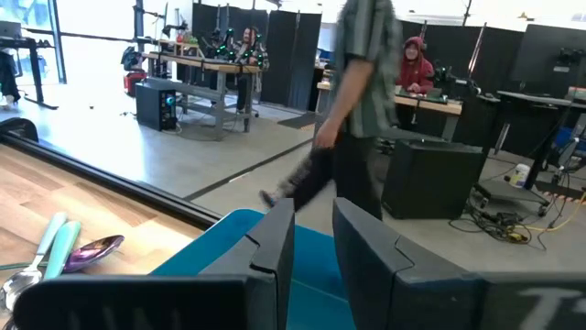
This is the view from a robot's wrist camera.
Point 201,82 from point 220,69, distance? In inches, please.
38.3 inches.
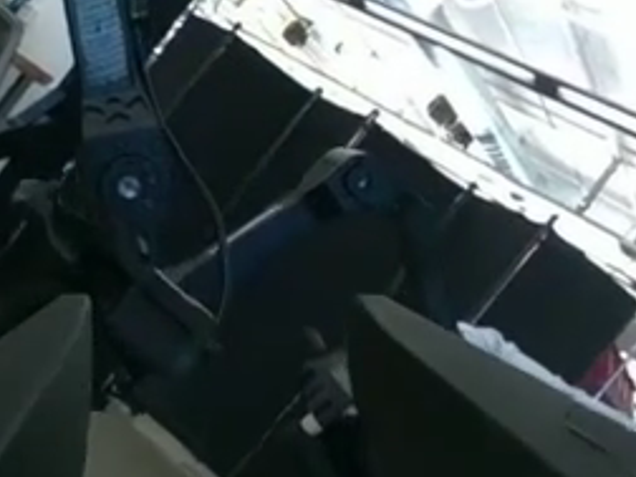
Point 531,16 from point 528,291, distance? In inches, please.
69.5 inches.
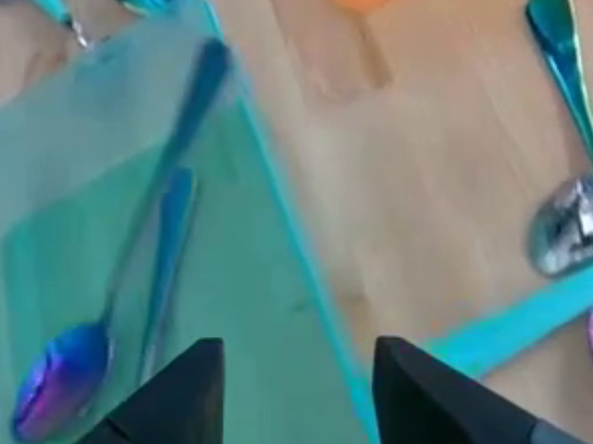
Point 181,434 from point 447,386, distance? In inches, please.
1.4 inches.
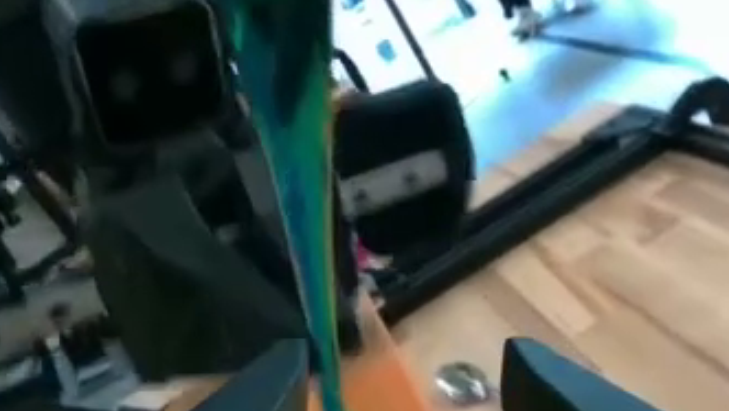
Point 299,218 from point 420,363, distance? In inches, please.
17.6 inches.
